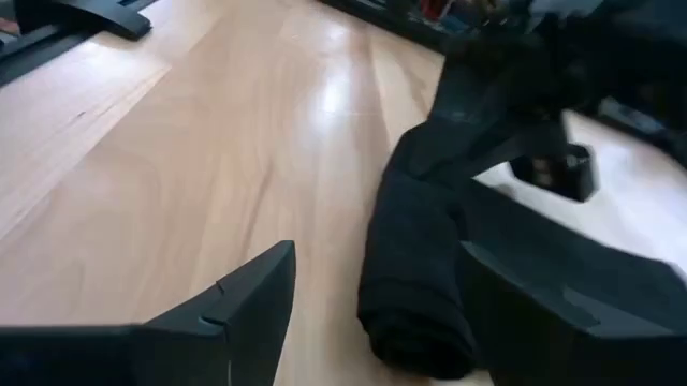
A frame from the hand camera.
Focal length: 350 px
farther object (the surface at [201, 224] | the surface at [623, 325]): surface at [201, 224]
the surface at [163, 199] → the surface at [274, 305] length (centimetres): 7.7
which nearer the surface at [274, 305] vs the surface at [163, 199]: surface at [274, 305]
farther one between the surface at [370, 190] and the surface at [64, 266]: surface at [370, 190]
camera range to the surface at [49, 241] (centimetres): 10.5
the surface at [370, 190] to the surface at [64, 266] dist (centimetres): 13.0
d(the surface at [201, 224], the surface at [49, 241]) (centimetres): 4.4
